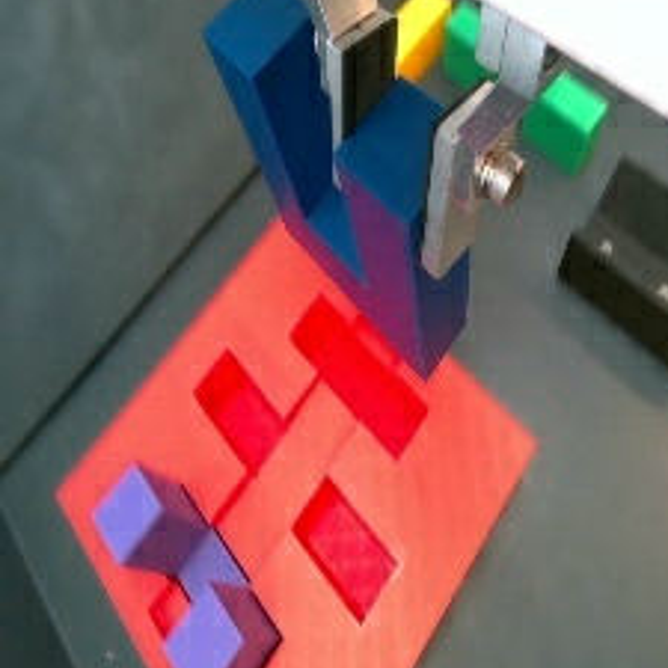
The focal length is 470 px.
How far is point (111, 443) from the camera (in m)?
0.325
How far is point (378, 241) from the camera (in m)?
0.159
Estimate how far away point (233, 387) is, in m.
0.364
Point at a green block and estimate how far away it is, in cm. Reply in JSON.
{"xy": [565, 120], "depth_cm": 39.3}
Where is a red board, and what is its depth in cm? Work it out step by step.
Pixel: (414, 473)
Opposite edges: (144, 387), (435, 623)
Span in pixels = sqrt((435 - 144)**2 + (623 - 387)**2) = 375 px
Real span ~ 23.2 cm
Distance from the camera = focal length * real span / span in pixels = 470 * 23.2 / 375 = 29.1 cm
